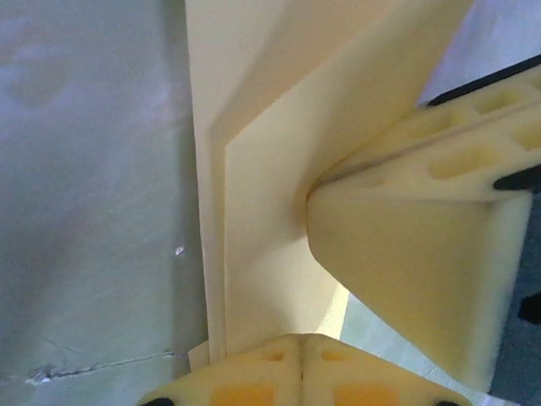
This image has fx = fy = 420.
camera range to the layered paper located at (266, 189) - 7.6 cm
camera range to the spot at pixel (461, 92) - 8.9 cm
camera range to the spot at pixel (285, 25) - 7.4 cm
